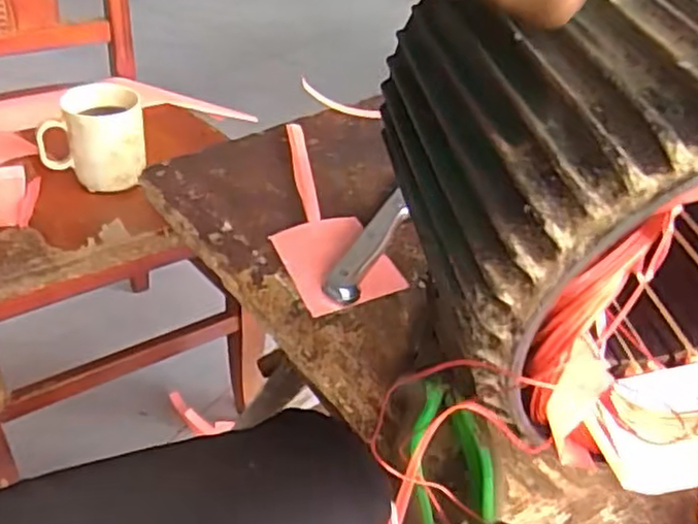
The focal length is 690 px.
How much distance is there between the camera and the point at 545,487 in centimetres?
35.3

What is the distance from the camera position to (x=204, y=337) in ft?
3.007

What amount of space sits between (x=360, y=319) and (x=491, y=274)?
208mm

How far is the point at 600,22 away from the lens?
10.08 inches

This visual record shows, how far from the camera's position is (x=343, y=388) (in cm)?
39.9

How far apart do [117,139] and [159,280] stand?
60.0 cm

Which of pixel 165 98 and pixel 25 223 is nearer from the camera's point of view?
pixel 25 223

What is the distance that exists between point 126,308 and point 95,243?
60.5 centimetres

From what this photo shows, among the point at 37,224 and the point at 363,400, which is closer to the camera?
the point at 363,400

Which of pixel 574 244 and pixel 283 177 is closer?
pixel 574 244

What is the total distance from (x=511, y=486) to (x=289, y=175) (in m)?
0.300

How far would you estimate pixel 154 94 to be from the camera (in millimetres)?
994

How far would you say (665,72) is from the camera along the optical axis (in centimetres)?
22.2

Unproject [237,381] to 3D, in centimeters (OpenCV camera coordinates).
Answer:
(-15.8, 16.9, 98.6)

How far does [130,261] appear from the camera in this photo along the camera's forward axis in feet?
2.434

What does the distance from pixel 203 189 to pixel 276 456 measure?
0.210 metres

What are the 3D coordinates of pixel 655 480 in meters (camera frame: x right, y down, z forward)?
(0.128, 0.091, 0.289)

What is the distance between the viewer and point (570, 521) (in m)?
0.342

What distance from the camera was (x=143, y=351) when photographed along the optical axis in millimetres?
883

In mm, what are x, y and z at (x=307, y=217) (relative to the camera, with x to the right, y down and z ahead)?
(-30, -33, 510)

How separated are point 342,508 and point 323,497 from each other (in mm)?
14

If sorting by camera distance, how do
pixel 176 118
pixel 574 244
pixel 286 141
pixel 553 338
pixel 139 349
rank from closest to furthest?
pixel 574 244 < pixel 553 338 < pixel 286 141 < pixel 139 349 < pixel 176 118

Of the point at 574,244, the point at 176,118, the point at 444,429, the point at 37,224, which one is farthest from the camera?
the point at 176,118
